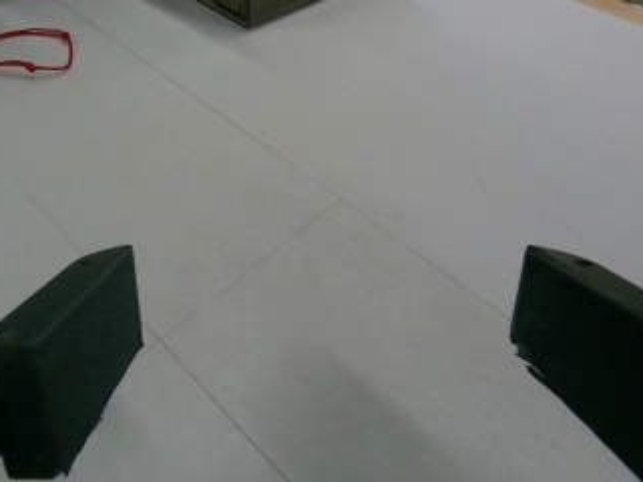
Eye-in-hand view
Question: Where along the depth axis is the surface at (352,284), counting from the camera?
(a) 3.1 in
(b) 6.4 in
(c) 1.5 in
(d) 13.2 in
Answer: b

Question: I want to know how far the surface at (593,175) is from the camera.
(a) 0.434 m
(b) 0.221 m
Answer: b

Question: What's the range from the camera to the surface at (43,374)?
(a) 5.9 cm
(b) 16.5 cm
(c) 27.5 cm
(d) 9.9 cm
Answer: a

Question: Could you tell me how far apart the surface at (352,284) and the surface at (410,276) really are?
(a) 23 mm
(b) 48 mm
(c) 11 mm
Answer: a

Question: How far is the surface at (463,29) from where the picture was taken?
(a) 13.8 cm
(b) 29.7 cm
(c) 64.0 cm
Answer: b

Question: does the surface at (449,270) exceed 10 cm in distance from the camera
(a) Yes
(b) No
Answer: a

